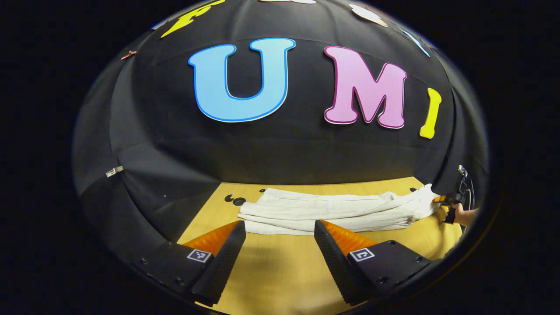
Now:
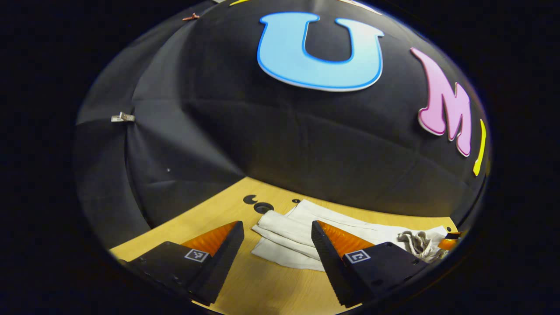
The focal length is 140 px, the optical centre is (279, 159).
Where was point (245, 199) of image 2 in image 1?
[225, 199]
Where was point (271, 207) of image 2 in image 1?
[244, 199]
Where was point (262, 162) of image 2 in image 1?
[228, 170]
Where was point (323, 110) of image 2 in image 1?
[253, 132]
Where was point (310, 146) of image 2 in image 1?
[253, 155]
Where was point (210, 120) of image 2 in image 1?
[181, 152]
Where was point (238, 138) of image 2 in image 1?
[205, 159]
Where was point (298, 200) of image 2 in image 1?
[264, 189]
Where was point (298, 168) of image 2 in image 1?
[252, 169]
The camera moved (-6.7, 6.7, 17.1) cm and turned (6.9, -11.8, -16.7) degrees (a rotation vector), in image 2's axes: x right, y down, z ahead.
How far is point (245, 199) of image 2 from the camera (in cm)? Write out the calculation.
Same point in image 1: (225, 199)
Lens distortion: too large to triangulate
Estimated depth ≈ 39.3 cm
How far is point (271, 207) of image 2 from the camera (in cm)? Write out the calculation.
Same point in image 1: (244, 199)
Lens distortion: too large to triangulate
Estimated depth ≈ 37.6 cm
